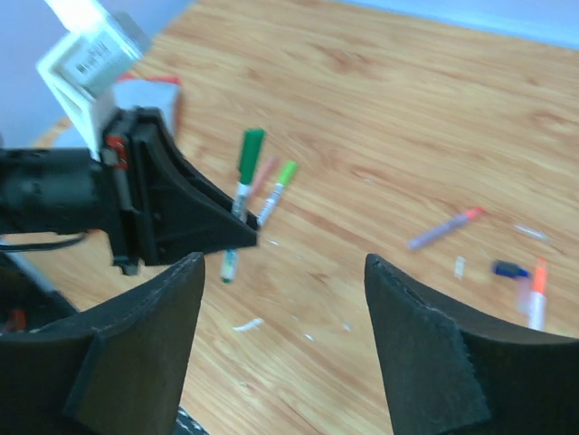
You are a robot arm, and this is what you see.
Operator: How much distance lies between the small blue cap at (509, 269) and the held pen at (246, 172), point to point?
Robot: 307 millimeters
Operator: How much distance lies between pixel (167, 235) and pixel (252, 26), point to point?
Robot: 601 millimeters
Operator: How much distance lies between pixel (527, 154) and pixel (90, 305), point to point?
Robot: 603 millimeters
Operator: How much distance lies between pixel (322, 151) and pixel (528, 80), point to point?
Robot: 322 millimeters
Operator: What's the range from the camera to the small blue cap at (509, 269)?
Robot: 374 millimeters
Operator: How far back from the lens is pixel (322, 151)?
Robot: 514 millimeters
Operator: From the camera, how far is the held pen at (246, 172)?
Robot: 253 millimeters
